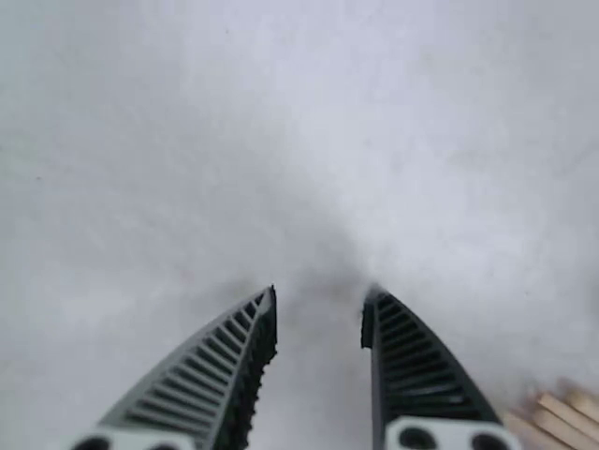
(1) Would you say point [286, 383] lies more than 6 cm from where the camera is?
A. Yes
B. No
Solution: A.
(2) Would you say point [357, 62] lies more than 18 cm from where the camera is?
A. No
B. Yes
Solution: A.
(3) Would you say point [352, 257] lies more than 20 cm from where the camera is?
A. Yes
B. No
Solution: B.
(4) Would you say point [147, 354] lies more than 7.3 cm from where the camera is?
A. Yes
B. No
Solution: A.
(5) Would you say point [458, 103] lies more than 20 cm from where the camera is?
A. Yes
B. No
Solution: B.
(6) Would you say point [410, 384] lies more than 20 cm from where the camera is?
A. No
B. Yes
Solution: A.
